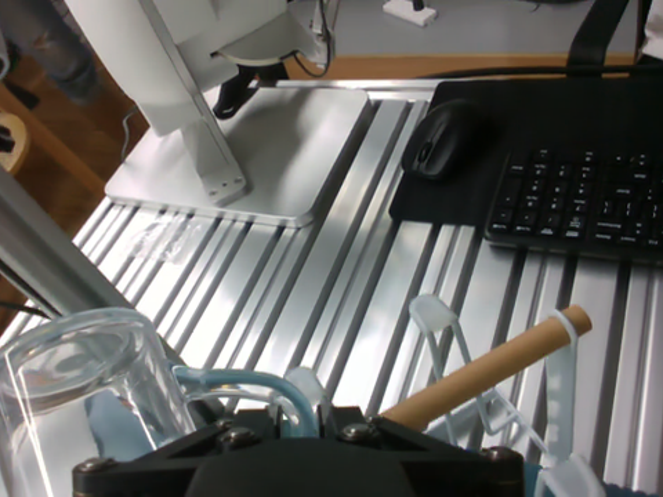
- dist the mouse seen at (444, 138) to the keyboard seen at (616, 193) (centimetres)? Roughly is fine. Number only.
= 16
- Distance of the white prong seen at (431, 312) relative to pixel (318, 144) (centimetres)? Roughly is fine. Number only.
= 39
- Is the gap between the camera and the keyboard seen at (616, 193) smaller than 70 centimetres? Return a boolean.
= True
